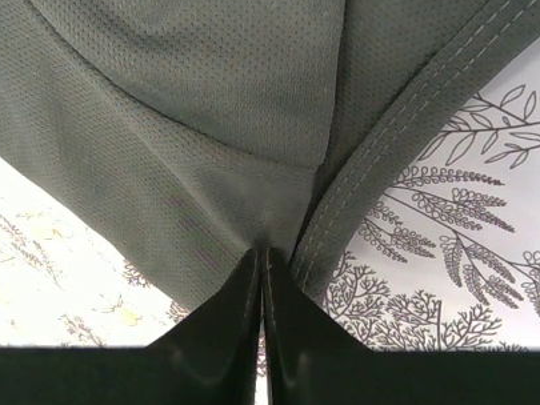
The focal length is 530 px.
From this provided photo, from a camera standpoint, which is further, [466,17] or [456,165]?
[456,165]

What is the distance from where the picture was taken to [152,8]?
11.7cm

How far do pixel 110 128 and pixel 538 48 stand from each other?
0.11m

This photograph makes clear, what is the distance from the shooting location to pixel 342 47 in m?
0.12

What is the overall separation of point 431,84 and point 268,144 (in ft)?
0.13

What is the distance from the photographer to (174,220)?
0.16 meters

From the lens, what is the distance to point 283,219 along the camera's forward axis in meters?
0.14

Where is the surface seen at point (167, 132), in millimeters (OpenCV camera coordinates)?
(-26, -18, 131)

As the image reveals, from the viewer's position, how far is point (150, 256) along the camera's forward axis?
0.17 metres

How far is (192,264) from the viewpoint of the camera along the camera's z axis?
0.17m

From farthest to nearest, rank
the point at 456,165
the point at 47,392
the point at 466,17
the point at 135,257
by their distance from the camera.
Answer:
the point at 135,257 > the point at 456,165 > the point at 466,17 > the point at 47,392

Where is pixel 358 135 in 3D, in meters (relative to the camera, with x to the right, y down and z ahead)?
(0.021, -0.016, 0.126)

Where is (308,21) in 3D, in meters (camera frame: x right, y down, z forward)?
(0.008, -0.038, 0.109)

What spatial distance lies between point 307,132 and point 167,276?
77mm

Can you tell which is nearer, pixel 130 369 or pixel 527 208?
pixel 130 369

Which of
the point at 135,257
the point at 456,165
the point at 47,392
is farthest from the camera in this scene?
the point at 135,257

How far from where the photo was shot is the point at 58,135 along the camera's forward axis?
0.16 meters

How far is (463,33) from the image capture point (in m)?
0.10

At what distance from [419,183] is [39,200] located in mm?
131

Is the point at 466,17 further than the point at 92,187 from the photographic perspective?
No

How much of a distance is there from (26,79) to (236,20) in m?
0.07

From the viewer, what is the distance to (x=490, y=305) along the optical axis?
14.6 centimetres
